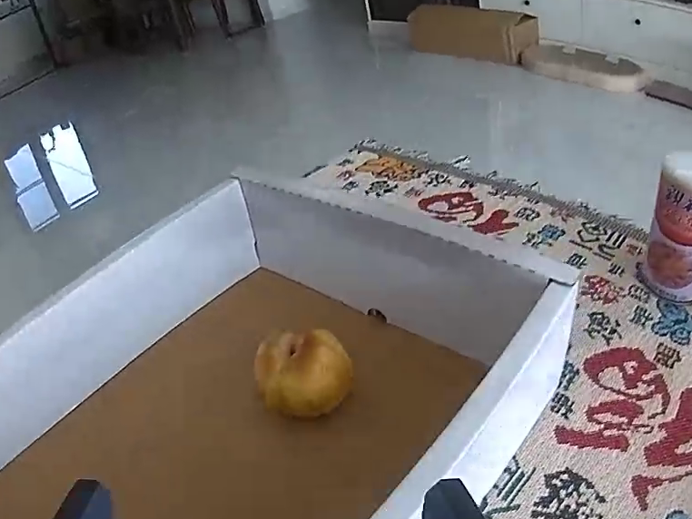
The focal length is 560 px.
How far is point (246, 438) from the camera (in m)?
0.387
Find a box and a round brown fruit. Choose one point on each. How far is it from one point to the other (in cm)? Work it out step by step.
Box: pixel (470, 33), depth ≈ 224.8 cm
Round brown fruit: pixel (303, 372), depth ≈ 36.2 cm
Offset in the image plane ≈ 178.1 cm
Depth offset = 224.8 - 36.2 = 188.6 cm
Straight-line distance = sqrt(offset in the image plane^2 + depth offset^2) = sqrt(178.1^2 + 188.6^2) = 259.4 cm
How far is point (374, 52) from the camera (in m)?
2.710
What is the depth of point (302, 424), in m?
0.385
